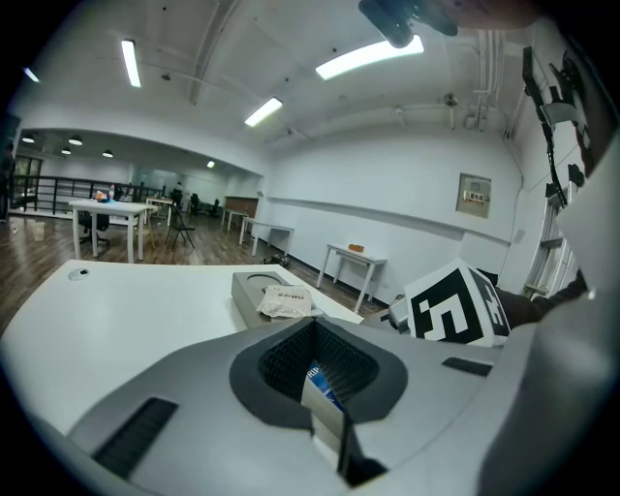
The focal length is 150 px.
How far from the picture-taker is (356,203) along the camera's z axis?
245.0 cm

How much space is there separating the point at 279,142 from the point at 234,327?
192.31 inches

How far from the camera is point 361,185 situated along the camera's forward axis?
239.5cm

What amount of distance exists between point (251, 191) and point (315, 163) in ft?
10.031

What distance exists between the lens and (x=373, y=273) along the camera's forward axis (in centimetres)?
227.2

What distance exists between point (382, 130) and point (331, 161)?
116.6cm

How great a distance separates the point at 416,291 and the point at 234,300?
0.341 meters

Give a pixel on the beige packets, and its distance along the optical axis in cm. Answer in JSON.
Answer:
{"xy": [283, 303], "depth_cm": 22.3}

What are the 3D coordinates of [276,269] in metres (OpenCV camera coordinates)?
(-0.151, 0.099, 0.602)

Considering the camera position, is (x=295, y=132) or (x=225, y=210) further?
(x=225, y=210)

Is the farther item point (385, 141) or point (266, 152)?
point (266, 152)

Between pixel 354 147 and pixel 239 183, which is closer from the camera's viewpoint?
pixel 354 147

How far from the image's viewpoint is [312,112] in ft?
8.002

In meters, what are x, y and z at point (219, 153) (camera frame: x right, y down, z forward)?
(-2.498, -2.499, 3.168)

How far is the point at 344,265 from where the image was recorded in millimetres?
2629

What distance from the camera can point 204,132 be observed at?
105.78 inches

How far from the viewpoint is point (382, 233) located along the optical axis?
2.212 meters

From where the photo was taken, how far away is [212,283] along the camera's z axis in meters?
0.355
